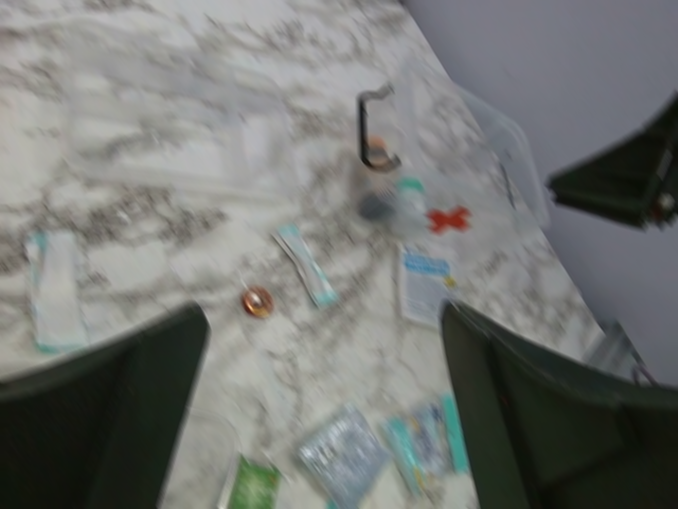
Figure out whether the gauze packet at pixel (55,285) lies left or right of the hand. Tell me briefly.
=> Left for the gauze packet at pixel (55,285).
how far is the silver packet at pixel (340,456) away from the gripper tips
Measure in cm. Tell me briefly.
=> My estimate: 24.2 cm.
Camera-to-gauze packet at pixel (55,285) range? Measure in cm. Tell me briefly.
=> Depth: 28.7 cm.
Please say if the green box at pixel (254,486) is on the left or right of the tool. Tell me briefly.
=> The green box at pixel (254,486)? left.
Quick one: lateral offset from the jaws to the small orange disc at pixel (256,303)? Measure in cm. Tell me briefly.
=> Something like 6.7 cm left.
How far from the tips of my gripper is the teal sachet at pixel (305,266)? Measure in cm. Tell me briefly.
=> Approximately 26.1 cm.
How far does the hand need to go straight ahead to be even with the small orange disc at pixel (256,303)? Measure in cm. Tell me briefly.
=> Looks like 12.4 cm.
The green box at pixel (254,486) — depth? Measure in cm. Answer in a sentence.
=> The green box at pixel (254,486) sits about 29.1 cm away.
